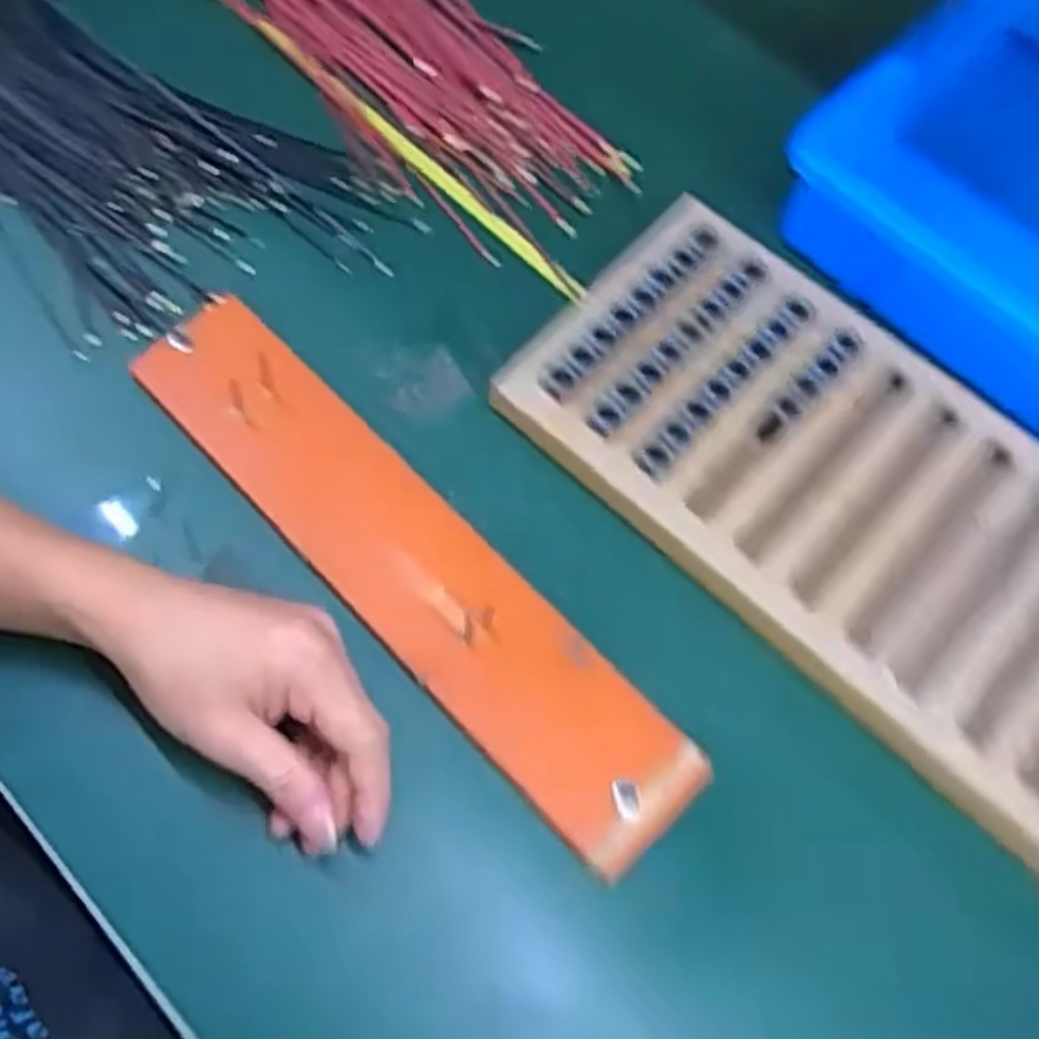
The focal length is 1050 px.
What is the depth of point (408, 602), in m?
0.515
